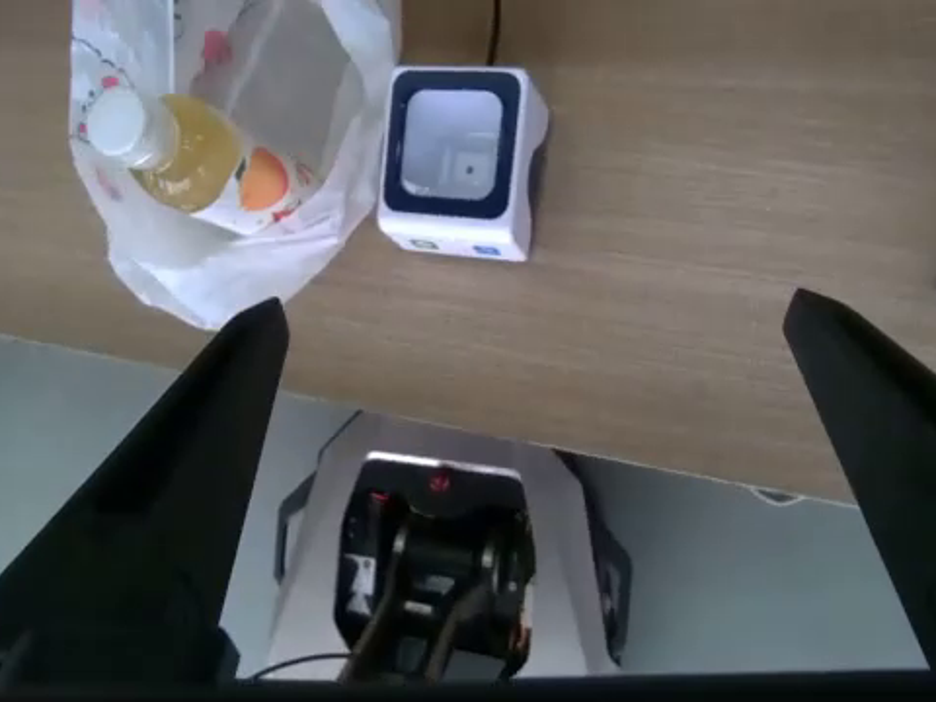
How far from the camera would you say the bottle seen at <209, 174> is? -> Depth: 368 millimeters.
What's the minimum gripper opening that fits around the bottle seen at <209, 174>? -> Close to 61 millimeters.
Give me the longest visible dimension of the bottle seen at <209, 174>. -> That's around 123 millimeters.
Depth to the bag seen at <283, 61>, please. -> Roughly 491 millimeters from the viewpoint.
